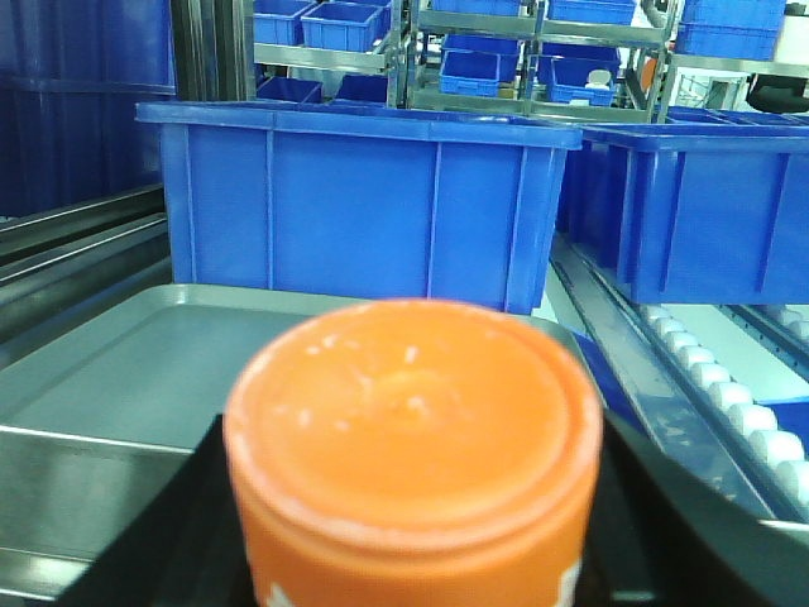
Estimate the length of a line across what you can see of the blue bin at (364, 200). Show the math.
True span ≈ 32.6 cm
Edges: (164, 182), (553, 218)
Apparent span = sqrt((553 - 164)^2 + (218 - 182)^2) = 391 px
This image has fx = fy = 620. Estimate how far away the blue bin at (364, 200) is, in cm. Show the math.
Depth = focal length * true span / apparent span = 620 * 32.6 / 391 = 51.7 cm
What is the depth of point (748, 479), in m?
0.316
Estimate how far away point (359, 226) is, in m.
0.529
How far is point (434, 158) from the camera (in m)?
0.501
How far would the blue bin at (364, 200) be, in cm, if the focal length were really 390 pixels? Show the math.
Depth = focal length * true span / apparent span = 390 * 32.6 / 391 = 32.5 cm
